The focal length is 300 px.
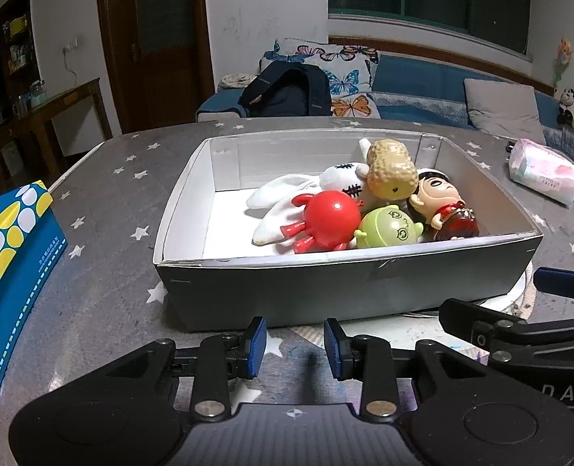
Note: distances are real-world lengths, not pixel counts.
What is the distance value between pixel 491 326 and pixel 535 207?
1.146 feet

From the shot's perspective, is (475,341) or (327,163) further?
(327,163)

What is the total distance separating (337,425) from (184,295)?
0.14 meters

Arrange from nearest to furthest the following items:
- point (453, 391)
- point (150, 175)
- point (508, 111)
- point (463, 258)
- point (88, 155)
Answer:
1. point (453, 391)
2. point (463, 258)
3. point (150, 175)
4. point (88, 155)
5. point (508, 111)

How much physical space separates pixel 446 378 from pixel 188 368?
0.270 feet

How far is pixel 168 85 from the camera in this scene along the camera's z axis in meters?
1.99

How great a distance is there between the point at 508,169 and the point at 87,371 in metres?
0.62

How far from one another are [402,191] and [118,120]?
2.47 metres

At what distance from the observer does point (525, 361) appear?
0.06 metres

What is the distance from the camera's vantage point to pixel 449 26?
182.5cm

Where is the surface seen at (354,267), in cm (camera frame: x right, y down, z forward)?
(3.7, 1.9, 16.0)

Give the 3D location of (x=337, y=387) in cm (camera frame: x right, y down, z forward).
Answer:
(3.1, 9.6, 16.4)

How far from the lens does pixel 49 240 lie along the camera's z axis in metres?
0.25

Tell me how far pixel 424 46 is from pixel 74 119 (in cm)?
292.5

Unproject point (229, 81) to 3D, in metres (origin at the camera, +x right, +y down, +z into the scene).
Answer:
(-0.302, -0.797, 1.381)

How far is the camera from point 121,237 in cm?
29.3

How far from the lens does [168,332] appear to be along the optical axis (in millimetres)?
199

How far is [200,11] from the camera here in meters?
1.47

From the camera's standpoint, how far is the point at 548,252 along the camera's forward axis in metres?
0.24

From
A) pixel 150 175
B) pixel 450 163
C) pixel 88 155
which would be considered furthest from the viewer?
pixel 88 155

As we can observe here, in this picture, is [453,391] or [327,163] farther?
[327,163]

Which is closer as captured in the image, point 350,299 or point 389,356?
point 389,356

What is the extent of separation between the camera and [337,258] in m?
0.16
